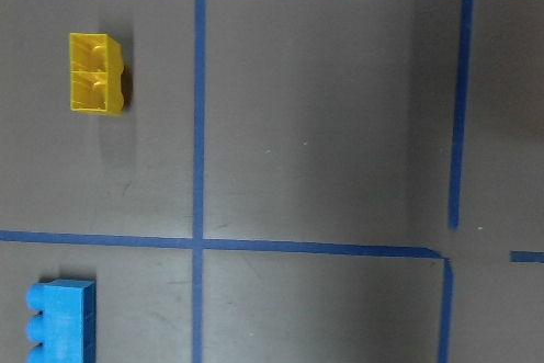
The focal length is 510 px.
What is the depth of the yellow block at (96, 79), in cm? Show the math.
Real span ≈ 6.7 cm
Opposite edges: (96, 34), (96, 113)
Span in pixels = 113 - 34 = 79 px
Depth = focal length · real span / span in pixels = 510 · 6.7 / 79 = 43.3 cm
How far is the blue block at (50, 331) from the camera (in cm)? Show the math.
Real span ≈ 6.2 cm
Opposite edges: (26, 331), (94, 331)
Span in pixels = 94 - 26 = 68 px
Depth = focal length · real span / span in pixels = 510 · 6.2 / 68 = 46.5 cm
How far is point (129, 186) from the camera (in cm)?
48.7
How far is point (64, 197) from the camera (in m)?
0.491
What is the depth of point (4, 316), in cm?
50.9
